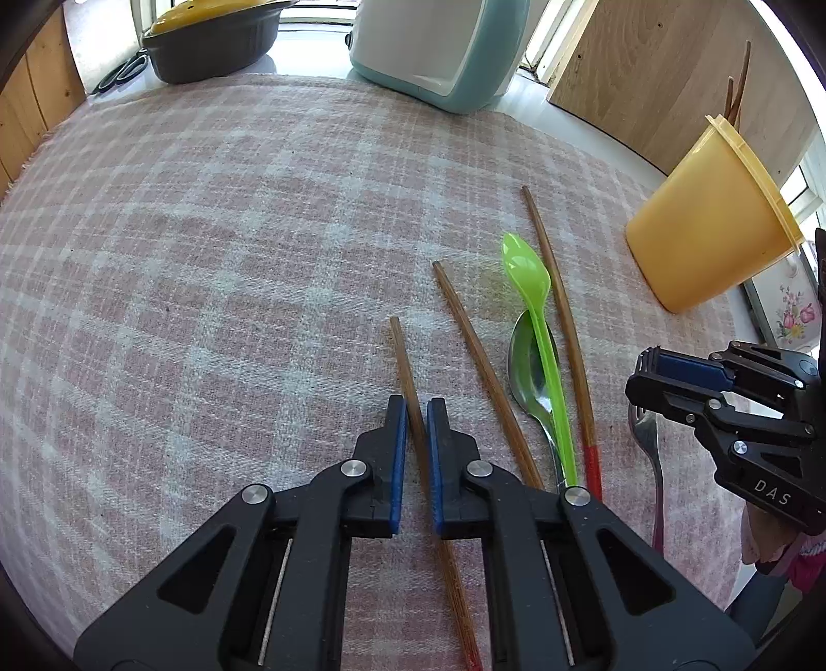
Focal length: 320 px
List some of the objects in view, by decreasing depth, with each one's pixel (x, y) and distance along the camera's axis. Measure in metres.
- green plastic spoon: [522, 265]; 0.149 m
- silver fork: [642, 422]; 0.146 m
- silver metal spoon: [527, 382]; 0.142 m

